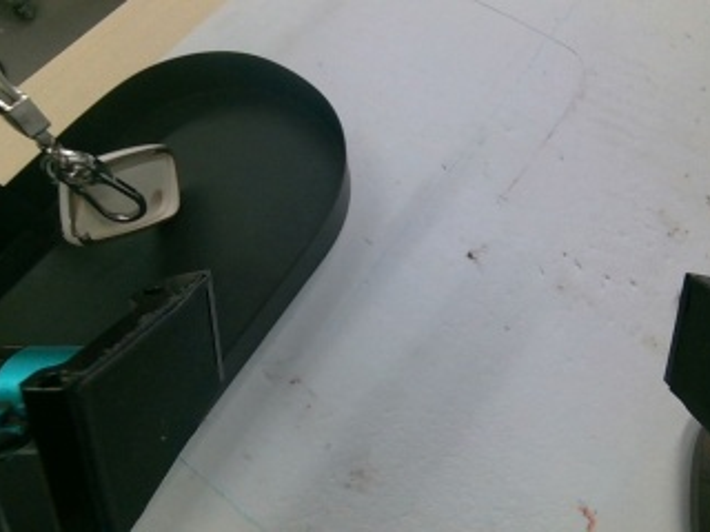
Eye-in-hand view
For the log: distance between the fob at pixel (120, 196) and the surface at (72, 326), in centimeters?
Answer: My estimate is 7.9 centimetres.
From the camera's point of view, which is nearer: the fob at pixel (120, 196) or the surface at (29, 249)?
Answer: The fob at pixel (120, 196), by the look of it.
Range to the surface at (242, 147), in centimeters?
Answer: It's about 29.7 centimetres away.
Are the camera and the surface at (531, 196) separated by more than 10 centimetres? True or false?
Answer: true
